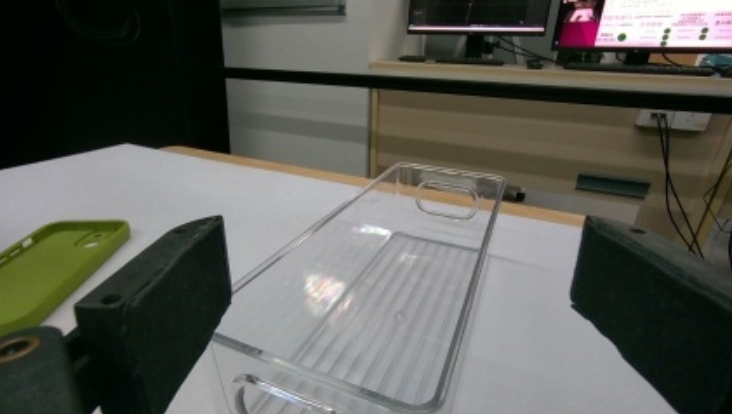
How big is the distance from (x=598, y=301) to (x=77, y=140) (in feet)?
5.482

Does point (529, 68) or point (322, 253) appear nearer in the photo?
point (322, 253)

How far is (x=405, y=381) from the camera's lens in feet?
0.692

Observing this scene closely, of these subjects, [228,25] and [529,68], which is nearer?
[529,68]

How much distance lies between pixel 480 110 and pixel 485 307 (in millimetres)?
1247

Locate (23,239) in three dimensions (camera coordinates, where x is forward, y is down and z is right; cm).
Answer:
(32.6, 2.8, -29.9)

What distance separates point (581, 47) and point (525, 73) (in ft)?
1.445

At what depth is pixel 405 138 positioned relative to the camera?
1.567 m

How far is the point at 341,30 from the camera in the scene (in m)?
1.460

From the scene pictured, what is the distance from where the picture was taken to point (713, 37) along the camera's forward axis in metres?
1.305

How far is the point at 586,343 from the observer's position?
0.243 meters

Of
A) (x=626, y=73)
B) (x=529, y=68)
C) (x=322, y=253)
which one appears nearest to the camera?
(x=322, y=253)

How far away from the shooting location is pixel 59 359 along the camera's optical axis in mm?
52

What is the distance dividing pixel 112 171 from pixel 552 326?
58.2 centimetres

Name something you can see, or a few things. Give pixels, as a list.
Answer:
- clear tray (381, 284)

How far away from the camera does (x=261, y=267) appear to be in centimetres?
18.3

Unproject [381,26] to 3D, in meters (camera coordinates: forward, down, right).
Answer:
(1.514, -0.724, 0.063)

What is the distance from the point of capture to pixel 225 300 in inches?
3.66
